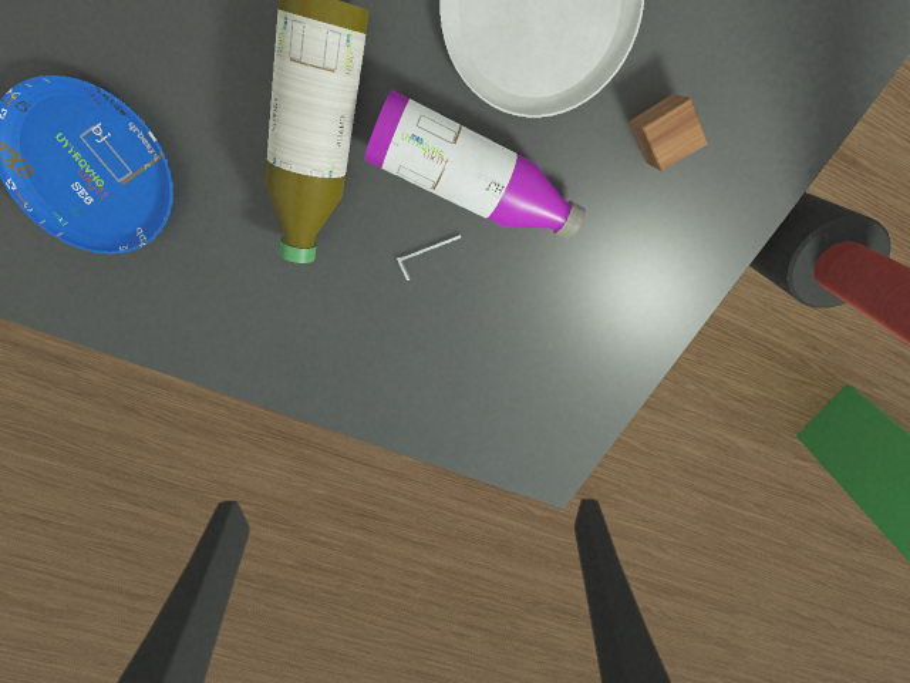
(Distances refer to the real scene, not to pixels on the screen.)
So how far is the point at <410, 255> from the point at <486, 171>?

roughly 120 mm

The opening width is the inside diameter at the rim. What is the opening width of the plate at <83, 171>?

roughly 141 mm

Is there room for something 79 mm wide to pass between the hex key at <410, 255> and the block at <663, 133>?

yes

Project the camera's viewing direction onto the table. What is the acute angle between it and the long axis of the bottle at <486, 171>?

roughly 64°

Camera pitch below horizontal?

roughly 61°

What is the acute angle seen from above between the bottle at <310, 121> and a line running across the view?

roughly 76°

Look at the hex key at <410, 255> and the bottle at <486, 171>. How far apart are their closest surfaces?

roughly 36 mm

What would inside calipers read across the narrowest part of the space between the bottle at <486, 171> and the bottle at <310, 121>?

roughly 14 mm

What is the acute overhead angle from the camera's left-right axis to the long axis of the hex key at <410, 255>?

roughly 22°

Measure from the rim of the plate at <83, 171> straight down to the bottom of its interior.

roughly 12 mm

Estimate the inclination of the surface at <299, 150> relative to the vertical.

roughly 89°

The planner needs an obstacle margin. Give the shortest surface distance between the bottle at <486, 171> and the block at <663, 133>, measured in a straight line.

roughly 64 mm

